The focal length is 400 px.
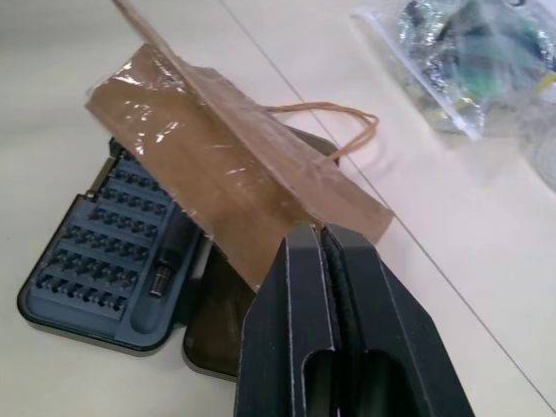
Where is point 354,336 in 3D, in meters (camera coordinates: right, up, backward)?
(0.012, -0.020, -0.060)

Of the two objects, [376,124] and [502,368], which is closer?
[502,368]

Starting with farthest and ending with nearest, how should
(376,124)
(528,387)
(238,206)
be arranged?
(376,124), (528,387), (238,206)

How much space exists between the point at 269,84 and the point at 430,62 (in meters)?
0.182

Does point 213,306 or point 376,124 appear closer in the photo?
point 213,306

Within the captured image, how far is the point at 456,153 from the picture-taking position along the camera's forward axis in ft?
1.440

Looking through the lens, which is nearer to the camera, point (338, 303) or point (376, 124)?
point (338, 303)

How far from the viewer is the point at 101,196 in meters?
0.245

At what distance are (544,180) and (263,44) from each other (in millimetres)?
360

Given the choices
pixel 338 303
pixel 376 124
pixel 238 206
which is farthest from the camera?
pixel 376 124

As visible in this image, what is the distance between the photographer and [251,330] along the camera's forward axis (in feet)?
0.208

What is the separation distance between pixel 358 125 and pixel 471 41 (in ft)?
0.611

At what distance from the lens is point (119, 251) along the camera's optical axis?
22.9cm

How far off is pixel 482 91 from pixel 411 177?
14.9cm

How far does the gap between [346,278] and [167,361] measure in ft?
0.588

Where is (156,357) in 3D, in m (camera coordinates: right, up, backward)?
(-0.068, -0.083, -0.215)

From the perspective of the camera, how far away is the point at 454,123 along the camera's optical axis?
42.1 centimetres

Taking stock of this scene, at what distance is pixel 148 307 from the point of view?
0.713ft

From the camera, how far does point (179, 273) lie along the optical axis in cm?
23.6

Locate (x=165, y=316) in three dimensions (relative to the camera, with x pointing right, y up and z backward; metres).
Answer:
(-0.063, -0.061, -0.217)

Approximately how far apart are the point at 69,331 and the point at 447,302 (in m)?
0.272

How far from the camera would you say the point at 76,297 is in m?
0.208

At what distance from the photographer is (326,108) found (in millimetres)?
407
